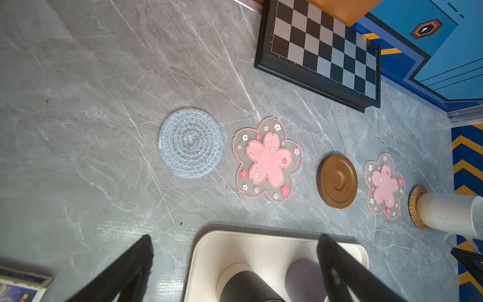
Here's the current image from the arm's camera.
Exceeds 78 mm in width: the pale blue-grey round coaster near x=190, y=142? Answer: yes
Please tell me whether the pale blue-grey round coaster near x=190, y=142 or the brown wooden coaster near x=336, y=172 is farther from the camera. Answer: the brown wooden coaster
